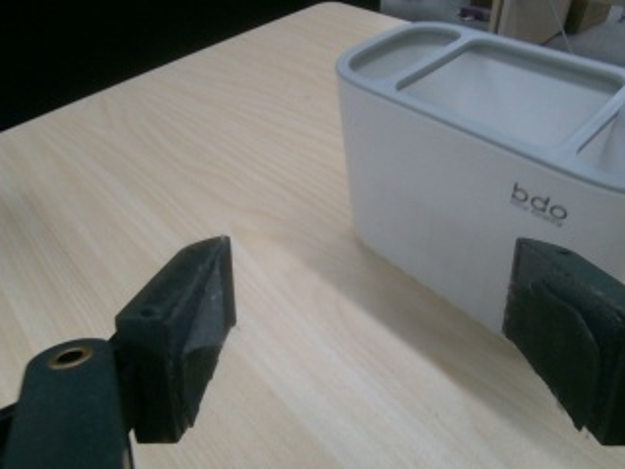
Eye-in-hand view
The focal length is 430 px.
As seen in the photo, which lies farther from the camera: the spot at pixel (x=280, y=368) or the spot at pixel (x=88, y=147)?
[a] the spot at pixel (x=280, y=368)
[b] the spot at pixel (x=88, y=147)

[b]

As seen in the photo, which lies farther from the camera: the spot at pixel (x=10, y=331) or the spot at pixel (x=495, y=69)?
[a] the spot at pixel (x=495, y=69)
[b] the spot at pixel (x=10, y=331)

[b]

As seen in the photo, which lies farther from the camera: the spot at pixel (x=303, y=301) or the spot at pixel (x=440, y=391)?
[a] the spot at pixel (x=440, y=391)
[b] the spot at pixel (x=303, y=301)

[b]

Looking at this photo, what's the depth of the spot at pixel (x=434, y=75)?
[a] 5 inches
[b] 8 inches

[b]

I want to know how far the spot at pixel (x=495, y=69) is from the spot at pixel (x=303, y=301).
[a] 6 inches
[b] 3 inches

[a]

